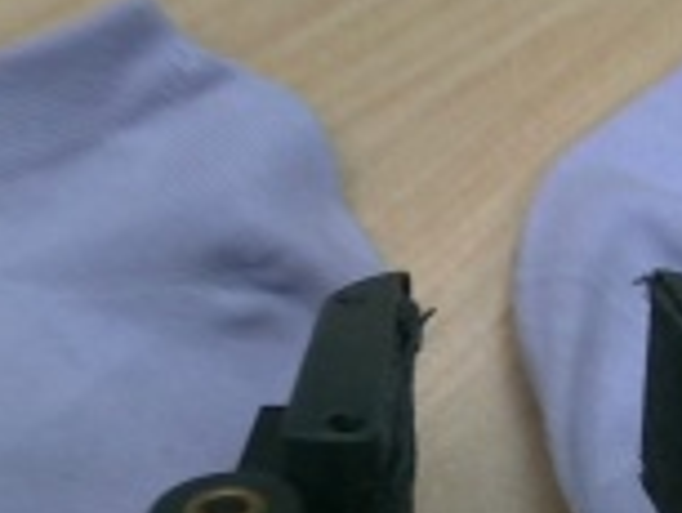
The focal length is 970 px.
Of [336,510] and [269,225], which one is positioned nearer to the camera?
[336,510]

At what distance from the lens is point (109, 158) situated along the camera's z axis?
0.14 meters

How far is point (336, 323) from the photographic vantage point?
9.2 cm

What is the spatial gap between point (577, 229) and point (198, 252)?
0.05 meters

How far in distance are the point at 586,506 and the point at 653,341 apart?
0.04 metres

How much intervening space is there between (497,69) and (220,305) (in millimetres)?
62

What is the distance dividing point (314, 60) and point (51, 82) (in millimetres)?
41

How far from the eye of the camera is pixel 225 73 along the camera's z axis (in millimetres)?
148

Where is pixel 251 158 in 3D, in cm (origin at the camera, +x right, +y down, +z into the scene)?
(-1.2, -1.4, 13.8)

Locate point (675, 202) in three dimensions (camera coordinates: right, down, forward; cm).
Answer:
(5.0, -0.8, 14.2)

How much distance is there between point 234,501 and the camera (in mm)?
73

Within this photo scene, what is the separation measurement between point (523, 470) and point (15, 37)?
10.5cm

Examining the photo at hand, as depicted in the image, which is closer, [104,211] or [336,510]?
[336,510]

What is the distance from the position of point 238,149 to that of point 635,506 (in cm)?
7.3

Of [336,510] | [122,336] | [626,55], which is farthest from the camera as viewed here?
[626,55]

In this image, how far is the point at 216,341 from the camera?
0.13 m

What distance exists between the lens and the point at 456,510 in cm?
12.6

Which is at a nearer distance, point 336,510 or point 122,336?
point 336,510

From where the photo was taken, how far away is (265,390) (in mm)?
128

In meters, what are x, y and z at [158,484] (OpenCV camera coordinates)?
(-0.023, 0.029, 0.124)

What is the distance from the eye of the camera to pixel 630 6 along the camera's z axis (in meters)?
0.16

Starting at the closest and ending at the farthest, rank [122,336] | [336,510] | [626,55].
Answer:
[336,510] < [122,336] < [626,55]

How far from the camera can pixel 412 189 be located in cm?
14.8
